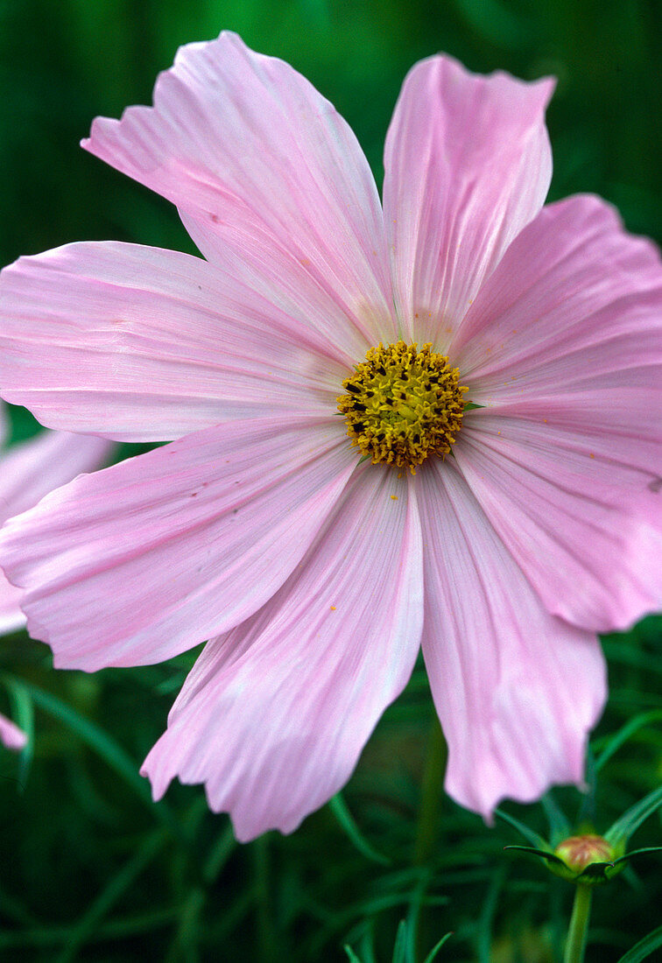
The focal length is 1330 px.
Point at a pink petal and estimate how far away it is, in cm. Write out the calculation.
Location: (305, 670)
Edges: (214, 808), (411, 488)
Apparent span = sqrt((411 - 214)**2 + (808 - 488)**2) = 376 px
Physical span ~ 4.2 cm
Depth = focal length * physical span / apparent span = 1330 * 4.2 / 376 = 14.9 cm
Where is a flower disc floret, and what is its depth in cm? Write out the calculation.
Location: (403, 404)
Edges: (385, 463), (423, 345)
Apparent span = sqrt((423 - 385)**2 + (463 - 345)**2) = 124 px
Physical span ~ 1.6 cm
Depth = focal length * physical span / apparent span = 1330 * 1.6 / 124 = 17.2 cm
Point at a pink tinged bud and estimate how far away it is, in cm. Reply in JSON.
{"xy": [584, 851], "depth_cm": 15.8}
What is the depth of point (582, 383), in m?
0.151
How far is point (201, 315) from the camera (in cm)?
16.2
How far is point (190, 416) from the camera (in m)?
0.163
